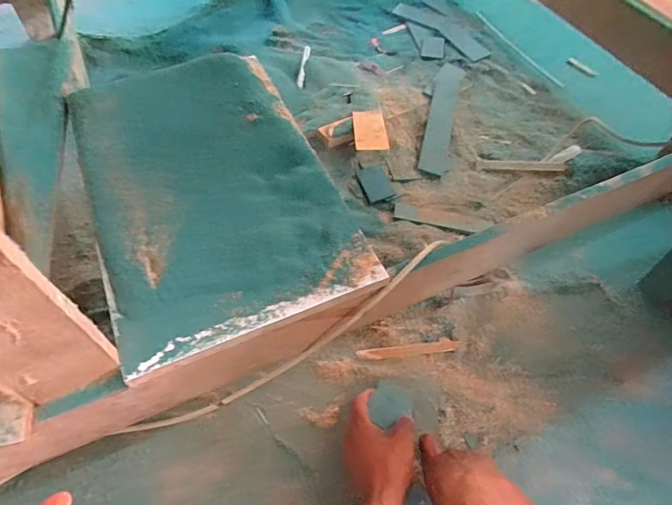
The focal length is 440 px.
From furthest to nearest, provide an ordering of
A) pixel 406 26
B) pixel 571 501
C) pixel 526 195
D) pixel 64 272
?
pixel 406 26 → pixel 526 195 → pixel 64 272 → pixel 571 501

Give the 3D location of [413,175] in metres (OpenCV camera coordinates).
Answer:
(0.148, -0.146, 0.848)

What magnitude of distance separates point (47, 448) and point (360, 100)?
752 millimetres

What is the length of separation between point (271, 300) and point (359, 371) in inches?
8.96

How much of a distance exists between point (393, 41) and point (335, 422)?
0.880 metres

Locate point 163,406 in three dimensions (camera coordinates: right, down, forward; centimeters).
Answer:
(-19.1, 17.0, 49.4)

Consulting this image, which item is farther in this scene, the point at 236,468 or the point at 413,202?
the point at 413,202

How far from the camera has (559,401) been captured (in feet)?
2.052

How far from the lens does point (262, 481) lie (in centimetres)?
55.8

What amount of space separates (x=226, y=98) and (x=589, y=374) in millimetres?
642

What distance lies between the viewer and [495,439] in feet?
1.950

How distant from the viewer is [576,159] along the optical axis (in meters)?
0.859

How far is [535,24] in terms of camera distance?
1124mm

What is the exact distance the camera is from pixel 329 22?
1.096 metres

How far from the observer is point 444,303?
2.268ft

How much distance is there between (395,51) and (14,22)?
0.850 m

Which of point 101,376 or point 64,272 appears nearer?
point 101,376

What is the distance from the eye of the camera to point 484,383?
2.089 feet

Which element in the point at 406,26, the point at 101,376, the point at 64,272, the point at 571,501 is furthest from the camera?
the point at 406,26

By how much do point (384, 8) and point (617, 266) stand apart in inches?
32.88

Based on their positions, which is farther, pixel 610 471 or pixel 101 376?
pixel 610 471

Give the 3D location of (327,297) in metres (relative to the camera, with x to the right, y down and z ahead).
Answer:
(-0.009, 0.048, 0.474)

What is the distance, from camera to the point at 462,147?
0.892m
